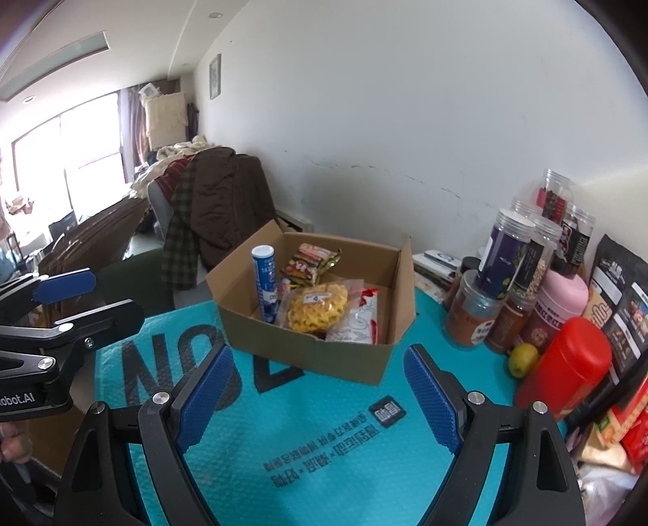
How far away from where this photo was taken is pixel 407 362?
108 millimetres

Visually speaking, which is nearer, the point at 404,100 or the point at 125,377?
the point at 125,377

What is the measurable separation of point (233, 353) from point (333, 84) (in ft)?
2.606

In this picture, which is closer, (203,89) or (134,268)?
(134,268)

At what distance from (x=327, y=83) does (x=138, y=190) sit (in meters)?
1.552

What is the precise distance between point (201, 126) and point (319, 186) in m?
2.137

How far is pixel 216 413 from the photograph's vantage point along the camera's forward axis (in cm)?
26.0

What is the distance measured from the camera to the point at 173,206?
70.4 centimetres

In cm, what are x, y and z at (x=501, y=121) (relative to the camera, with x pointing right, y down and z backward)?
(35.3, -30.2, -31.7)

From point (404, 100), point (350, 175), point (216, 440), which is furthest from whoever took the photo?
point (350, 175)

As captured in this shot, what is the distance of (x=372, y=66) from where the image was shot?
48.8 centimetres

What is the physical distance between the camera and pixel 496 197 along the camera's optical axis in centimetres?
39.4

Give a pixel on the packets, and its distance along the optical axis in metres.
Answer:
(310, 261), 0.405 metres

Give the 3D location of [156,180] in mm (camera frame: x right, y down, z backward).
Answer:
(-561, -330, -678)

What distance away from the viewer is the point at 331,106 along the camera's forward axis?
0.670 m

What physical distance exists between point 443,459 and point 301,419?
182 millimetres

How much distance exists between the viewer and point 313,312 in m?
0.320

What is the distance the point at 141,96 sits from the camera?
1.763 meters
